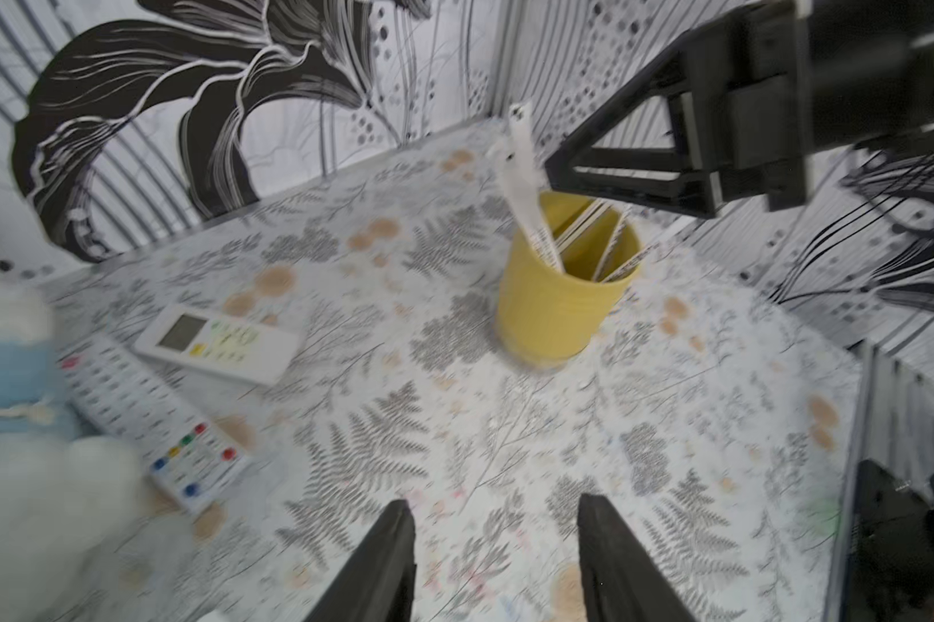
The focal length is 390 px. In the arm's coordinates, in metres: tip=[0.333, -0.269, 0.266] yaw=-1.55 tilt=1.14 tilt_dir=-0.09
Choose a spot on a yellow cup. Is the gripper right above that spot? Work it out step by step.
Yellow cup: at (554, 305)
Spot straight below the gripper: (415, 583)
Offset right in the image ≈ 0.088 m
Offset up in the image ≈ 0.174 m
Image right, in the arm's axes = (cos(yaw), sin(yaw)) = (cos(-1.55), sin(-1.55)) = (0.021, -1.000)
Image up, in the arm's axes = (-sin(yaw), cos(yaw)) = (1.000, 0.021)
Move = offset right · image right + offset up · image up = 0.088 · (0.021, -1.000) + 0.174 · (1.000, 0.021) = (0.176, -0.084) m
Target = tip + move = (0.333, -0.269) + (0.176, -0.084) = (0.509, -0.353) m
Length of the move = √(0.176² + (-0.084)²) = 0.195 m
Lined up (within 0.02 m)? 0.195 ≥ 0.02, so no
